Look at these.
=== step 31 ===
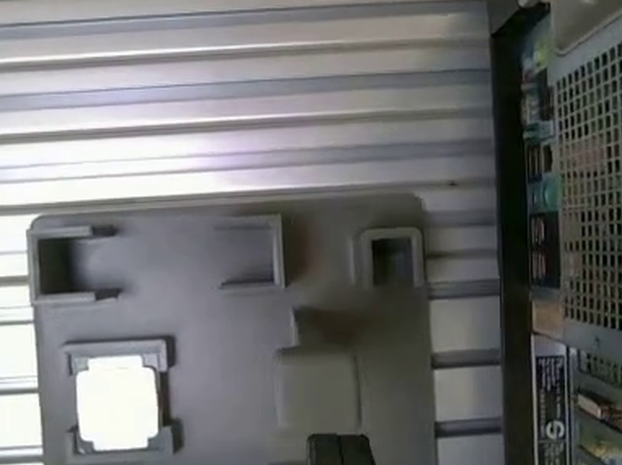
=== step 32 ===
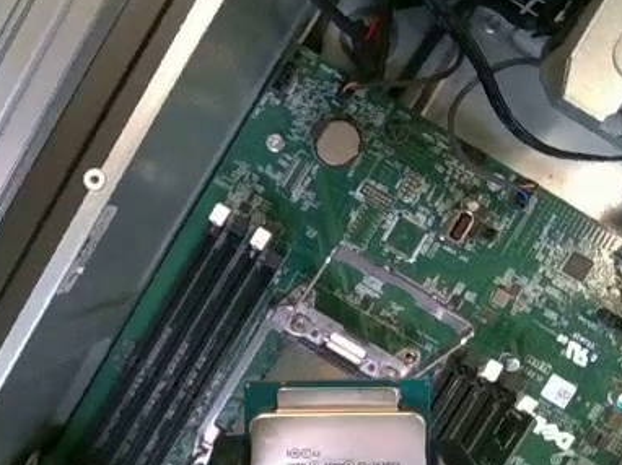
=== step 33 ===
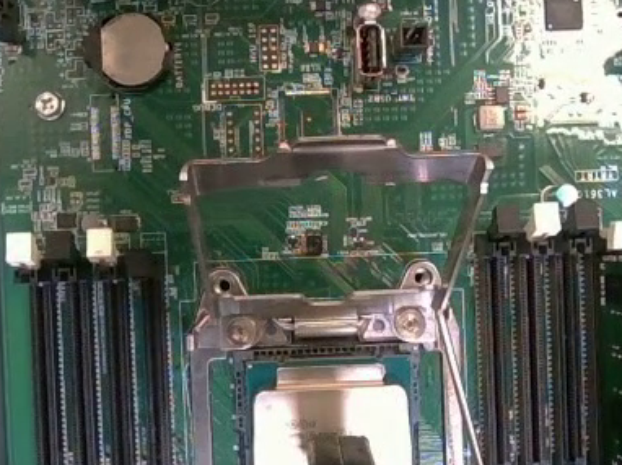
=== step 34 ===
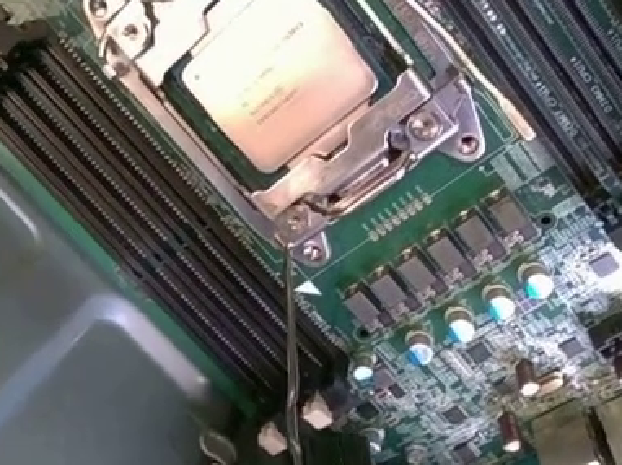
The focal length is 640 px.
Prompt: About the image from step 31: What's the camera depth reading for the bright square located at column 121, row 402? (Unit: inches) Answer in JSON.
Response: {"estimate_in": 12.9}

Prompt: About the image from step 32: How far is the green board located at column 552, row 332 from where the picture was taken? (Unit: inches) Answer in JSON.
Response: {"estimate_in": 11.6}

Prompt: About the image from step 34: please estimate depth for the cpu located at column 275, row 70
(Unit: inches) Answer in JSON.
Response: {"estimate_in": 6.8}

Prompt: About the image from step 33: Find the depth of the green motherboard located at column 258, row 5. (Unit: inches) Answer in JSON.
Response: {"estimate_in": 7.2}

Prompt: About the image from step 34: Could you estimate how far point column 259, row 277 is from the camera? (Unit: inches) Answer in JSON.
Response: {"estimate_in": 8.1}

